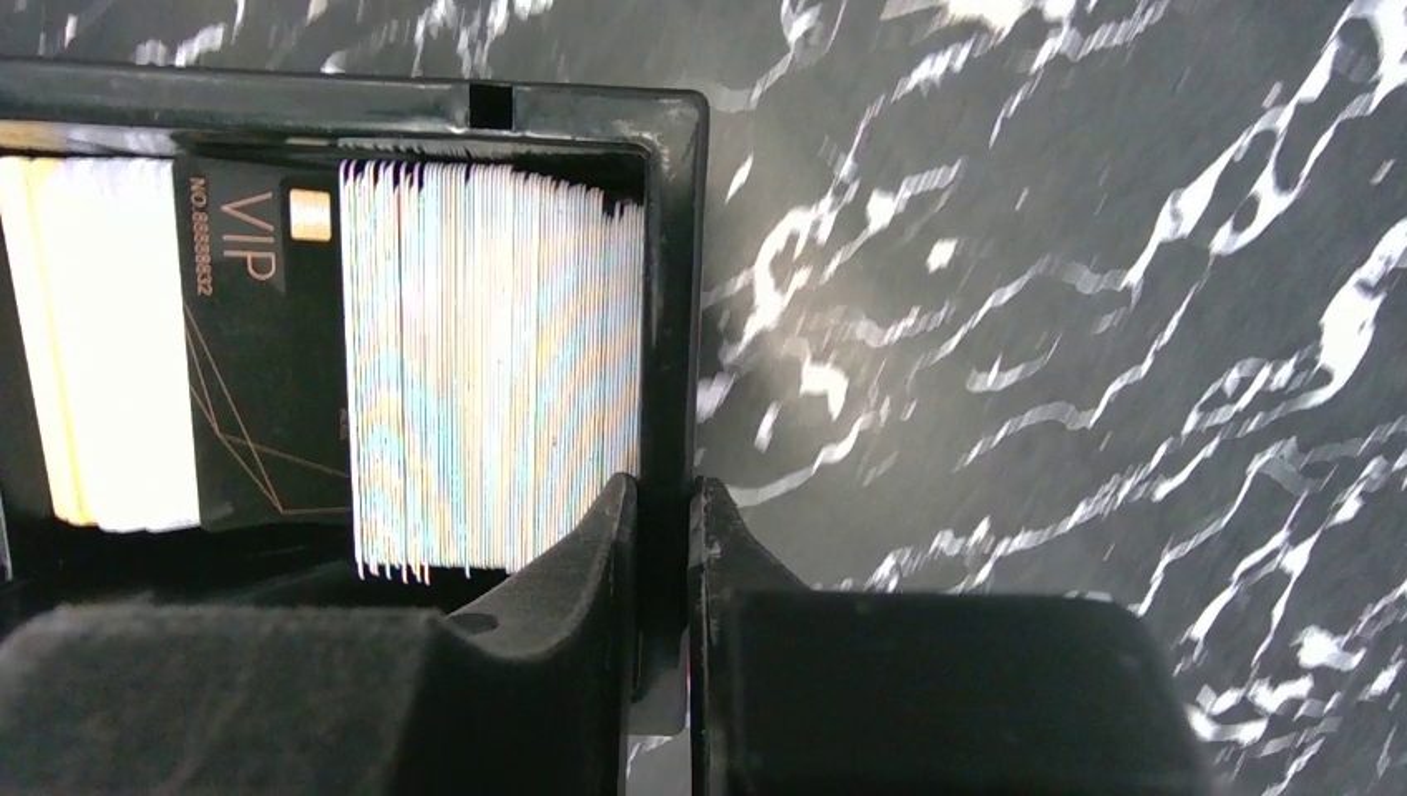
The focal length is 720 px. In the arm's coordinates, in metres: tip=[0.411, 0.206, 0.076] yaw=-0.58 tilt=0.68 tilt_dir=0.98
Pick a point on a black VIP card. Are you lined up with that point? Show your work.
Black VIP card: pixel (264, 365)
Spot straight below the gripper: (673, 426)
Offset right in the picture ~ -0.093 m
Offset up in the picture ~ 0.024 m
Picture right, in the arm's axes = (cos(yaw), sin(yaw)) = (cos(-0.58), sin(-0.58)) = (0.836, -0.548)
Picture up, in the arm's axes = (-sin(yaw), cos(yaw)) = (0.548, 0.836)
Move = offset right * picture right + offset up * picture up = -0.093 * (0.836, -0.548) + 0.024 * (0.548, 0.836) = (-0.065, 0.071) m
Target = tip + move = (0.411, 0.206) + (-0.065, 0.071) = (0.346, 0.277) m
Length of the move = sqrt((-0.065)**2 + 0.071**2) = 0.096 m
Lined up (within 0.02 m)? 0.096 >= 0.02, so no
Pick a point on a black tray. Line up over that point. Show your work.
Black tray: pixel (669, 247)
Spot straight below the gripper: (673, 426)
Offset right in the picture ~ 0.001 m
Offset up in the picture ~ 0.049 m
Picture right, in the arm's axes = (cos(yaw), sin(yaw)) = (cos(-0.58), sin(-0.58)) = (0.836, -0.548)
Picture up, in the arm's axes = (-sin(yaw), cos(yaw)) = (0.548, 0.836)
Move = offset right * picture right + offset up * picture up = 0.001 * (0.836, -0.548) + 0.049 * (0.548, 0.836) = (0.028, 0.040) m
Target = tip + move = (0.411, 0.206) + (0.028, 0.040) = (0.439, 0.246) m
Length of the move = sqrt(0.028**2 + 0.040**2) = 0.049 m
Already lined up (within 0.02 m)? 0.049 >= 0.02, so no
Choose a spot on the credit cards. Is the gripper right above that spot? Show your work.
Credit cards: pixel (490, 365)
Spot straight below the gripper: (673, 426)
Offset right in the picture ~ -0.038 m
Offset up in the picture ~ 0.024 m
Picture right, in the arm's axes = (cos(yaw), sin(yaw)) = (cos(-0.58), sin(-0.58)) = (0.836, -0.548)
Picture up, in the arm's axes = (-sin(yaw), cos(yaw)) = (0.548, 0.836)
Move = offset right * picture right + offset up * picture up = -0.038 * (0.836, -0.548) + 0.024 * (0.548, 0.836) = (-0.019, 0.041) m
Target = tip + move = (0.411, 0.206) + (-0.019, 0.041) = (0.392, 0.247) m
Length of the move = sqrt((-0.019)**2 + 0.041**2) = 0.045 m
Lined up (within 0.02 m)? 0.045 >= 0.02, so no
